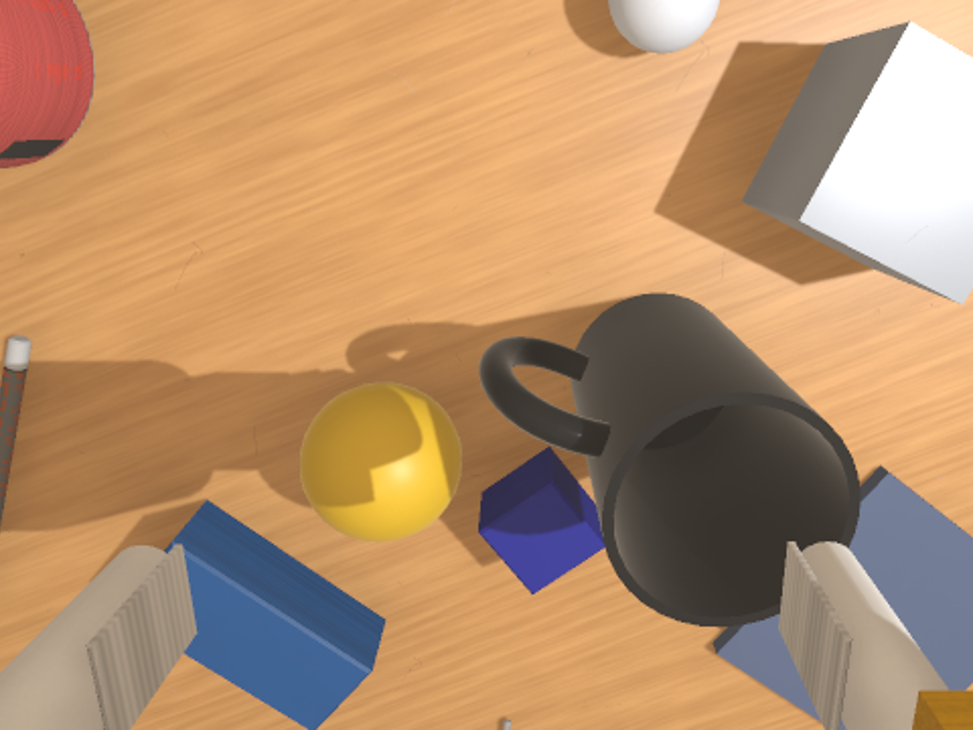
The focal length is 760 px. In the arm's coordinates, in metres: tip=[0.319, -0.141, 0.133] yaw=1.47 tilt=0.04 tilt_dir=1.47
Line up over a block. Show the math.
Block: at (272, 621)
Spot straight below the gripper: (499, 410)
Error right in the picture ≈ -0.087 m
Error up in the picture ≈ -0.103 m
Picture right, in the arm's axes = (cos(yaw), sin(yaw)) = (cos(1.47), sin(1.47)) = (0.101, 0.995)
Picture up, in the arm's axes = (-sin(yaw), cos(yaw)) = (-0.995, 0.101)
Move = error right × picture right + error up × picture up = -0.087 × (0.101, 0.995) + (-0.103) × (-0.995, 0.101) = (0.094, -0.097) m
Target = tip + move = (0.319, -0.141) + (0.094, -0.097) = (0.413, -0.238) m
Length of the move = √(0.094² + (-0.097)²) = 0.135 m
Lined up before the move (within 0.02 m)? 0.135 ≥ 0.02, so no
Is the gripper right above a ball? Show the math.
Ball: at (380, 461)
Spot straight below the gripper: (499, 410)
Error right in the picture ≈ -0.039 m
Error up in the picture ≈ -0.030 m
Picture right, in the arm's axes = (cos(yaw), sin(yaw)) = (cos(1.47), sin(1.47)) = (0.101, 0.995)
Picture up, in the arm's axes = (-sin(yaw), cos(yaw)) = (-0.995, 0.101)
Move = error right × picture right + error up × picture up = -0.039 × (0.101, 0.995) + (-0.030) × (-0.995, 0.101) = (0.026, -0.042) m
Target = tip + move = (0.319, -0.141) + (0.026, -0.042) = (0.345, -0.183) m
Length of the move = √(0.026² + (-0.042)²) = 0.049 m
Lined up (within 0.02 m)? 0.049 ≥ 0.02, so no
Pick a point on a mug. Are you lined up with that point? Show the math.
Mug: at (702, 469)
Spot straight below the gripper: (499, 410)
Error right in the picture ≈ 0.073 m
Error up in the picture ≈ -0.047 m
Picture right, in the arm's axes = (cos(yaw), sin(yaw)) = (cos(1.47), sin(1.47)) = (0.101, 0.995)
Picture up, in the arm's axes = (-sin(yaw), cos(yaw)) = (-0.995, 0.101)
Move = error right × picture right + error up × picture up = 0.073 × (0.101, 0.995) + (-0.047) × (-0.995, 0.101) = (0.054, 0.068) m
Target = tip + move = (0.319, -0.141) + (0.054, 0.068) = (0.373, -0.073) m
Length of the move = √(0.054² + 0.068²) = 0.087 m
Lined up (within 0.02 m)? 0.087 ≥ 0.02, so no
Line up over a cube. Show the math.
Cube: at (540, 522)
Spot straight below the gripper: (499, 410)
Error right in the picture ≈ 0.013 m
Error up in the picture ≈ -0.065 m
Picture right, in the arm's axes = (cos(yaw), sin(yaw)) = (cos(1.47), sin(1.47)) = (0.101, 0.995)
Picture up, in the arm's axes = (-sin(yaw), cos(yaw)) = (-0.995, 0.101)
Move = error right × picture right + error up × picture up = 0.013 × (0.101, 0.995) + (-0.065) × (-0.995, 0.101) = (0.066, 0.006) m
Target = tip + move = (0.319, -0.141) + (0.066, 0.006) = (0.385, -0.135) m
Length of the move = √(0.066² + 0.006²) = 0.066 m
Lined up before the move (within 0.02 m)? 0.066 ≥ 0.02, so no
